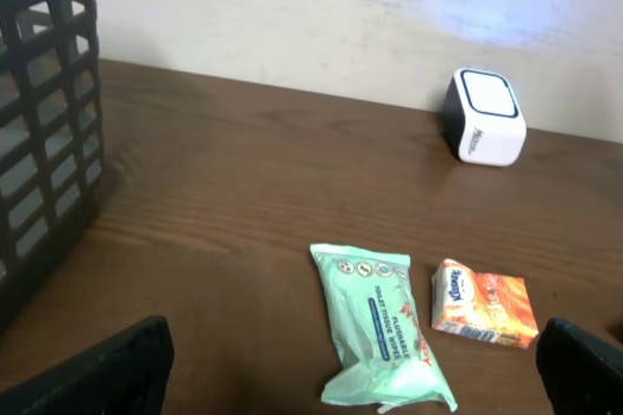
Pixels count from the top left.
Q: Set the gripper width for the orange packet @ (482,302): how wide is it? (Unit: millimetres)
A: 52 mm
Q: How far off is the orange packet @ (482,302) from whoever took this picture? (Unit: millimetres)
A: 289 mm
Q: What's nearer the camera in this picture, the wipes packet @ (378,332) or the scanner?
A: the wipes packet
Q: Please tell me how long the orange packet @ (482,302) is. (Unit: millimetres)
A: 77 mm
